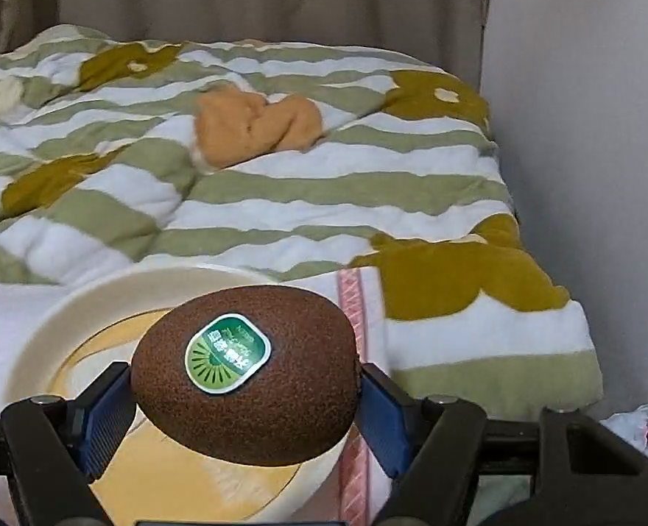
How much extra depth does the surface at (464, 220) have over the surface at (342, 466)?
The surface at (464, 220) is farther by 44.1 cm.
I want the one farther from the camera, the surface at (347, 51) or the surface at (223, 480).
That's the surface at (347, 51).
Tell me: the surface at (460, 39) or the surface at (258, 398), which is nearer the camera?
It's the surface at (258, 398).
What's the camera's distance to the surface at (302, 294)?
Close to 13.6 cm.
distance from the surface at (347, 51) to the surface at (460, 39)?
It comes to 29.6 cm.
